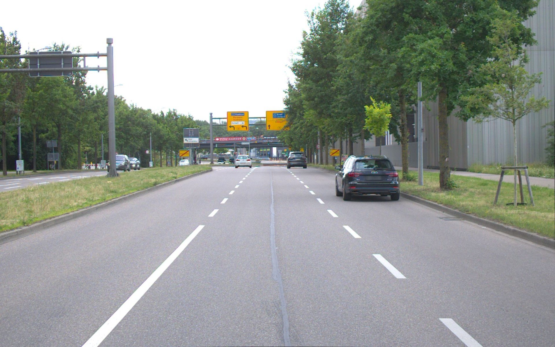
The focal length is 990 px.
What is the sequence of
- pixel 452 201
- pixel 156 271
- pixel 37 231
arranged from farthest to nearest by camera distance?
pixel 452 201 → pixel 37 231 → pixel 156 271

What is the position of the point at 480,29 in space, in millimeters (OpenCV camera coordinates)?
(6737, -4578, 32569)

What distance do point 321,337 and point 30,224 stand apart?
11.3 m

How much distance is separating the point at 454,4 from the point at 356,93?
30.1 m

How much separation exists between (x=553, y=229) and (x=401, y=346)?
10506mm

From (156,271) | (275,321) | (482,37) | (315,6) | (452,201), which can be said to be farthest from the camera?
(315,6)

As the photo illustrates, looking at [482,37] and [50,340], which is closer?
[50,340]

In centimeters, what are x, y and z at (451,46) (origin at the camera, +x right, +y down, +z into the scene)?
(582, -404, 3269)

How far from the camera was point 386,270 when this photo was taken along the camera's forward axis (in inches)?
510

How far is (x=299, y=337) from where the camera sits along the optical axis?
825 centimetres

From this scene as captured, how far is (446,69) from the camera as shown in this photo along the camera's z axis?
30.7m

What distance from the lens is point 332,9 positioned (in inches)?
2895

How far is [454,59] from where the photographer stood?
31285 mm

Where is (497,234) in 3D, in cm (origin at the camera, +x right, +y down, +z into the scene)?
(415, 121, 1853)

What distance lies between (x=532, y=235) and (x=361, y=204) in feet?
36.3

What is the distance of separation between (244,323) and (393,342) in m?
1.58

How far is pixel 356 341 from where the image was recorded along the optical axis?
8110 mm

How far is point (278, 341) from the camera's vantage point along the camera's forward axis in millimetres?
7980

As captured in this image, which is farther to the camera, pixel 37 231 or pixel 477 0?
pixel 477 0

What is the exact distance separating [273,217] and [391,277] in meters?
11.0

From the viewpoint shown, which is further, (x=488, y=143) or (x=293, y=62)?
(x=293, y=62)

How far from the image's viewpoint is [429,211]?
25499 millimetres

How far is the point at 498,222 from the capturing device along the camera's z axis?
2081cm
